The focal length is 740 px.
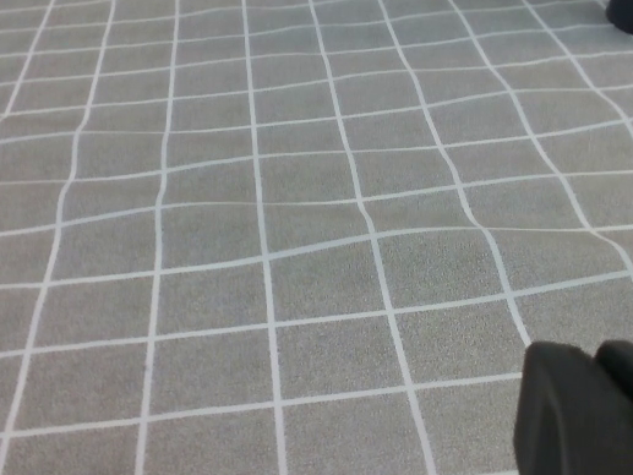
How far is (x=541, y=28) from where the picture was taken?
19.10 inches

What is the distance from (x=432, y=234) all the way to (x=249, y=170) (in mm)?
105

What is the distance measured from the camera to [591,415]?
89 millimetres

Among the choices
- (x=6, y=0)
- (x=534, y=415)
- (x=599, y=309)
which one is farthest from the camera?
(x=6, y=0)

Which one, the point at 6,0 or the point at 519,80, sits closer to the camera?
the point at 519,80

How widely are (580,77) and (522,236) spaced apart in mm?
152

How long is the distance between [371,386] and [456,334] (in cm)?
4.1

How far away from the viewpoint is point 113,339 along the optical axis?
0.984 feet

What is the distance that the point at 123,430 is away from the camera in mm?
267

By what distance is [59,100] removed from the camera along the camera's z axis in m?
0.45

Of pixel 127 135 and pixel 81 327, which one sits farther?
pixel 127 135

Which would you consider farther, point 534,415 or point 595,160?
point 595,160

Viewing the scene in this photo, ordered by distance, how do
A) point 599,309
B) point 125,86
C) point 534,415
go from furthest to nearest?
1. point 125,86
2. point 599,309
3. point 534,415

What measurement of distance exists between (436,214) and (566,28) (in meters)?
0.21

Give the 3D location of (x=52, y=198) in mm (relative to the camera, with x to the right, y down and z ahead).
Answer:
(-134, -20, 374)

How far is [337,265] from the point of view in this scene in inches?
12.80

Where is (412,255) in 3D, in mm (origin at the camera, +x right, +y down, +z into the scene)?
(42, 8, 327)

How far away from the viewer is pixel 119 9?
0.55 meters

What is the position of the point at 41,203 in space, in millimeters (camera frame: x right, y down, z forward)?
(-139, -17, 372)

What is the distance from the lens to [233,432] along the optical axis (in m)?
0.26

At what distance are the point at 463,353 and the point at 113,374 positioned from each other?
0.443 feet

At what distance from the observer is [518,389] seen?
270mm

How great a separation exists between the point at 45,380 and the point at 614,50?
372 millimetres
